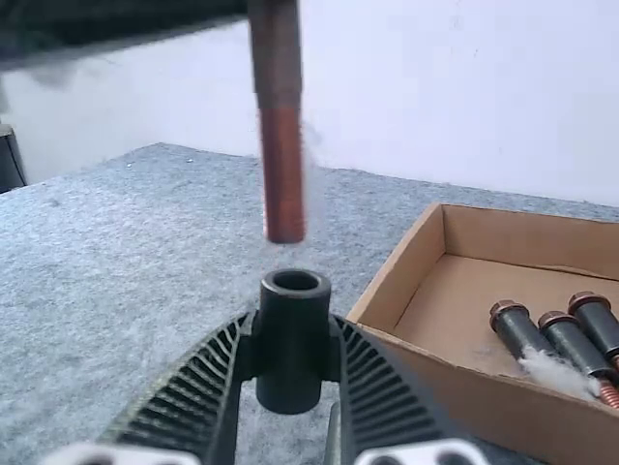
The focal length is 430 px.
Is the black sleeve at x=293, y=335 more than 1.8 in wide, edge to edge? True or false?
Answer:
false
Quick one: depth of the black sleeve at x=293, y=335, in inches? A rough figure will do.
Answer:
I'd estimate 4 in.
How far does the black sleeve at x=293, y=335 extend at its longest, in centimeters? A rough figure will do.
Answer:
around 4 cm
